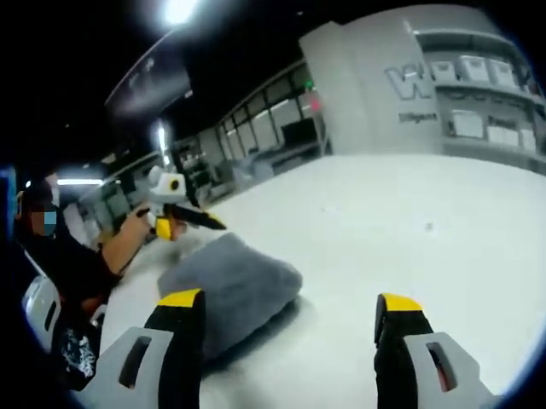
Quick sanity check: the spot at pixel (357, 85) more than 90 centimeters out from the camera? Write 1 for yes and 0 for no.
1
Compute the depth of the spot at pixel (332, 204) in camera coordinates.
41.4 centimeters.
What's the depth of the spot at pixel (241, 325) in this frame?
13.7 centimeters.
Estimate how far from the lens the spot at pixel (350, 138) is.
233.5 centimeters.
Report the point-to-point distance between the spot at pixel (357, 85) and the spot at pixel (332, 204).
239.7 centimeters.
The spot at pixel (403, 181) closer than 20 centimeters to the lens? Write 1 for yes and 0 for no.
0
Between the spot at pixel (350, 138) and the spot at pixel (403, 181), what's the distance?
224.7 centimeters.
How much distance separates the camera from the spot at pixel (303, 197)?
51.6 centimeters.
